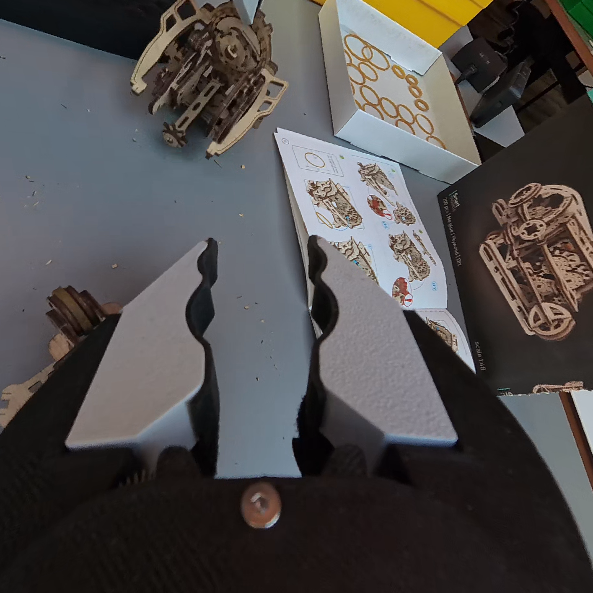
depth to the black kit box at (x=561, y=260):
254 millimetres
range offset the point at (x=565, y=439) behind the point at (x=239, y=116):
149 millimetres
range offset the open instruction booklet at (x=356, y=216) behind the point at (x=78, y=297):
147 millimetres
